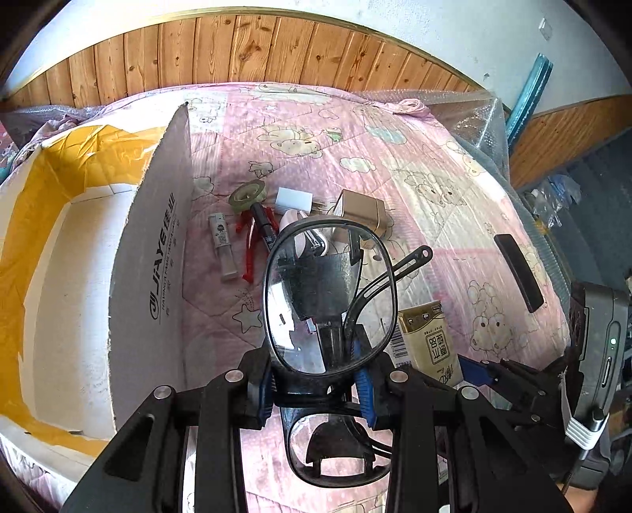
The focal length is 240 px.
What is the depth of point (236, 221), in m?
0.265
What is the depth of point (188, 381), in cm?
16.9
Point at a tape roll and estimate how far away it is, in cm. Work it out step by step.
Pixel: (251, 193)
Opposite edges: (230, 205), (265, 186)
Size in pixels = sqrt((265 - 230)^2 + (205 - 186)^2) = 40 px
Physical size ≈ 4.7 cm
Distance from the camera = focal length * physical size / size in pixels = 240 * 4.7 / 40 = 28.2 cm
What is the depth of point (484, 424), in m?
0.050
